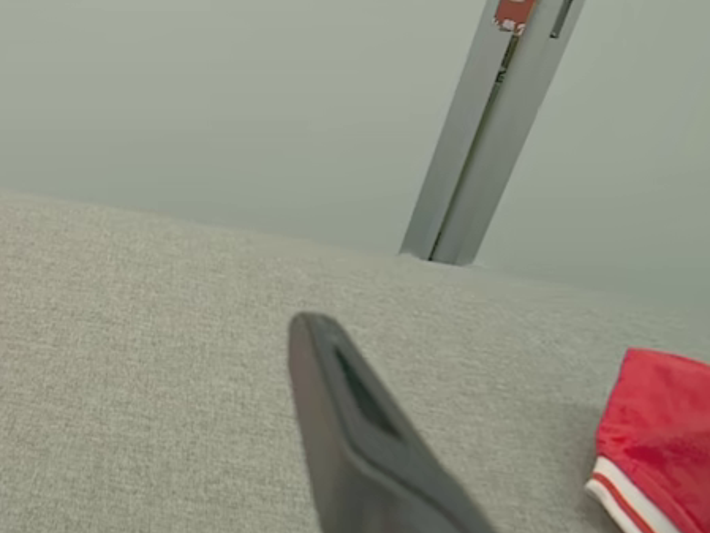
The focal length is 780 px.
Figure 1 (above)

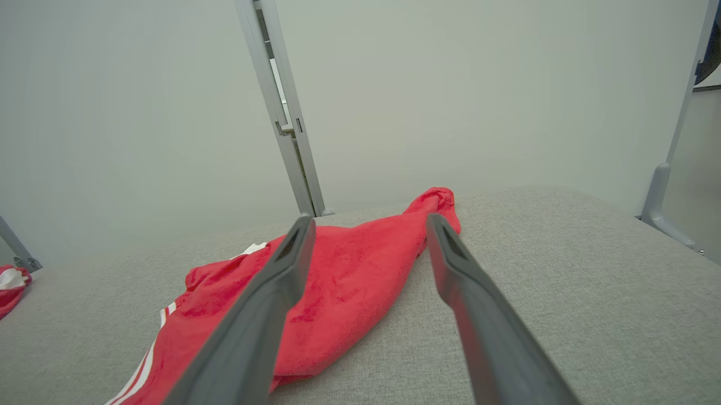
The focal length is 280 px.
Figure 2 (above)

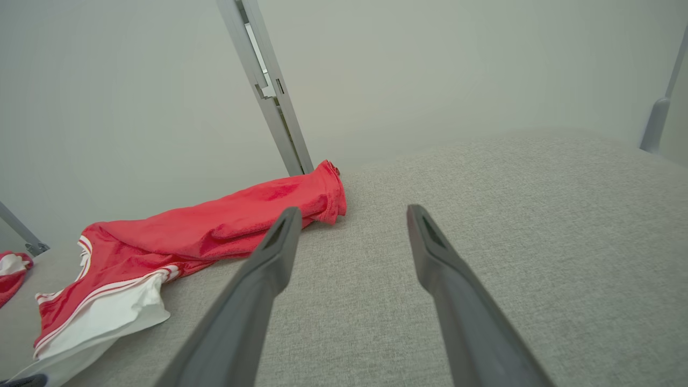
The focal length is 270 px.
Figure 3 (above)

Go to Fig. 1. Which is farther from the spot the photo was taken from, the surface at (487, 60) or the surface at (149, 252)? The surface at (487, 60)
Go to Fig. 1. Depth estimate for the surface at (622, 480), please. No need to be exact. About 313mm
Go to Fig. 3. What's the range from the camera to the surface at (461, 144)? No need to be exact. About 431mm
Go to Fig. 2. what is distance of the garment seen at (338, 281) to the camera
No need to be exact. About 272mm
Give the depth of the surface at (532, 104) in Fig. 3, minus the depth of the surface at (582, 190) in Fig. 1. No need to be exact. -170mm
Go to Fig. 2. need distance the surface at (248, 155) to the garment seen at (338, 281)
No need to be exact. About 576mm
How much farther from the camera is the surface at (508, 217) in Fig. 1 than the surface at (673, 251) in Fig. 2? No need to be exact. 547mm
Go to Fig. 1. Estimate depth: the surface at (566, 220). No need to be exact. About 843mm
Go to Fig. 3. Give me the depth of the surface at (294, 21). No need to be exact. About 574mm
